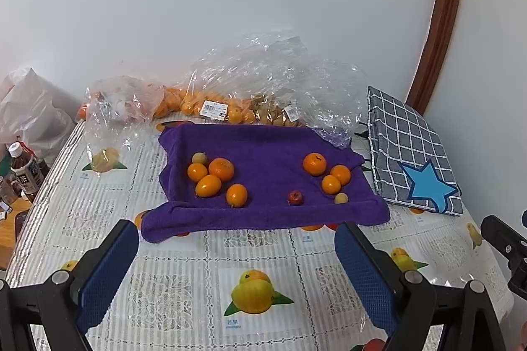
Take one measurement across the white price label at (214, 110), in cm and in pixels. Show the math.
Actual size ≈ 6.0 cm
Opposite edges: (201, 108), (227, 113)
Size in the image = √((227 − 201)² + (113 − 108)²) = 26 px
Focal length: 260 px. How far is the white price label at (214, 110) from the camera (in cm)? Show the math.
Depth = focal length × actual size / size in the image = 260 × 6.0 / 26 = 60.0 cm
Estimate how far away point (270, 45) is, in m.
0.578
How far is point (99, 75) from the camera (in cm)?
59.7
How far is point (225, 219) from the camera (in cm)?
35.2
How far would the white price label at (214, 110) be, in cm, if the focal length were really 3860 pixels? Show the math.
Depth = focal length × actual size / size in the image = 3860 × 6.0 / 26 = 890.8 cm
